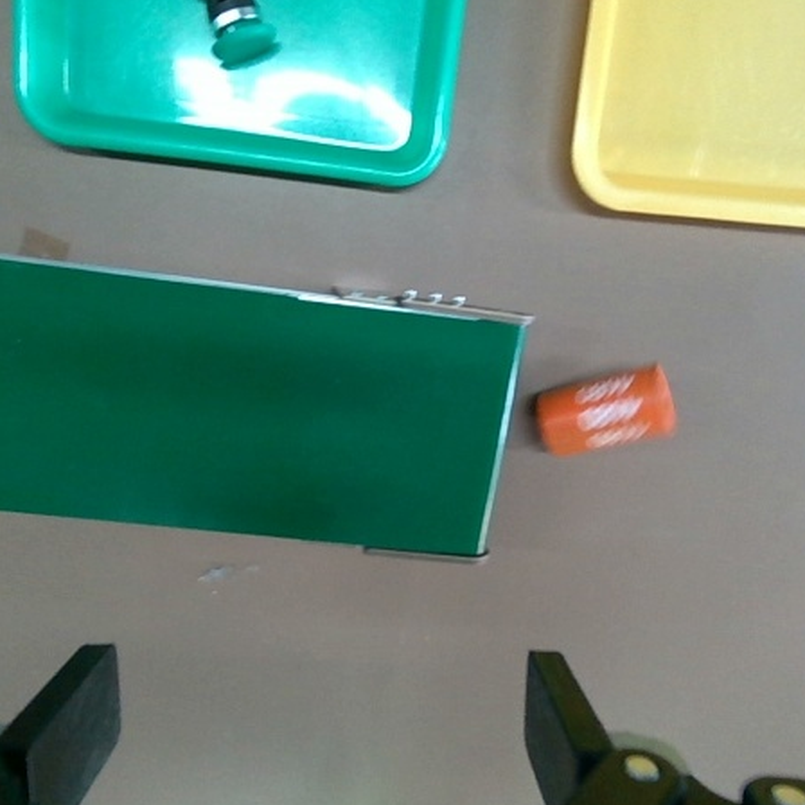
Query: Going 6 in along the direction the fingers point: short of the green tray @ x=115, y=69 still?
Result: Yes.
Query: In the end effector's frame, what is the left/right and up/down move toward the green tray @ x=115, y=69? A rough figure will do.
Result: Left 14 cm, up 24 cm.
